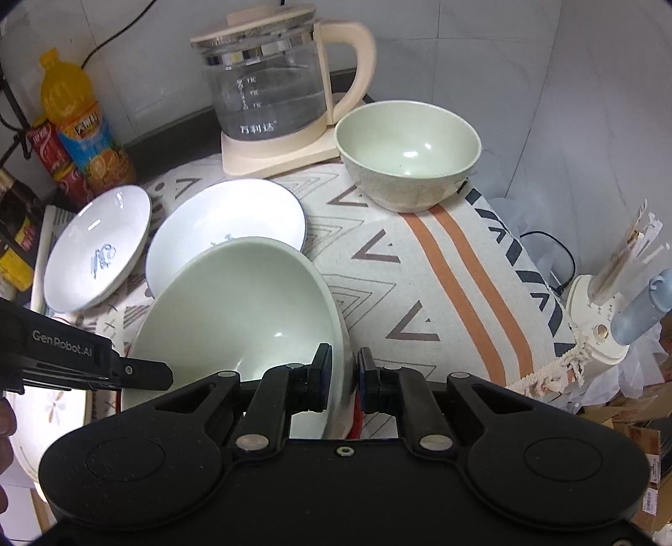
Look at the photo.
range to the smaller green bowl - 34.2 centimeters
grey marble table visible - No
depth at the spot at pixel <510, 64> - 52.0 centimeters
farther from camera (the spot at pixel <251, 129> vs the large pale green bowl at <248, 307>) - The spot at pixel <251, 129>
